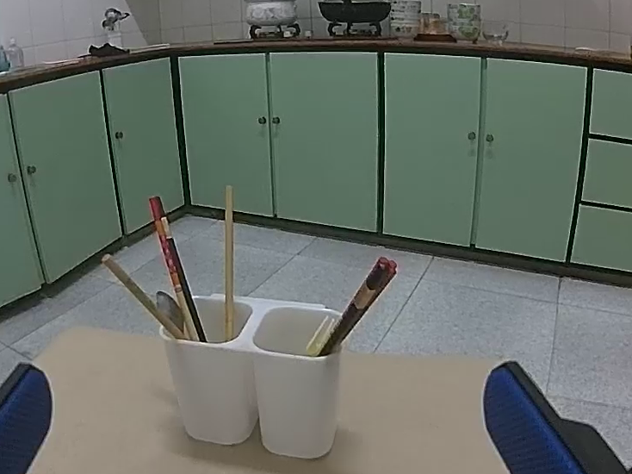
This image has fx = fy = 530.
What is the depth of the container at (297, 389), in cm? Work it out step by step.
Physical size: about 6.6 cm
Opposite edges: (256, 381), (338, 381)
Size in the image = 338 - 256 = 82 px
Distance from the camera = focal length * physical size / size in the image = 530 * 6.6 / 82 = 42.7 cm
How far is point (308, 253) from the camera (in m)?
2.03
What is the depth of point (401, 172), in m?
1.89
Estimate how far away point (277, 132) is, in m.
2.09
